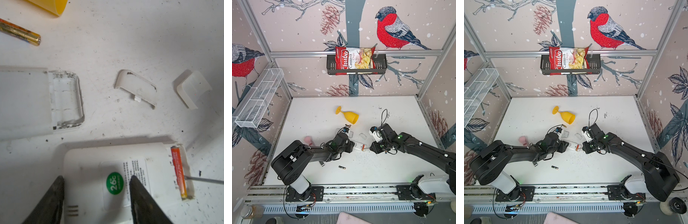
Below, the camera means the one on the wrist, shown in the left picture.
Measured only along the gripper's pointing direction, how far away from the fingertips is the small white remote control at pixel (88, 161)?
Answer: Something like 0.011m.
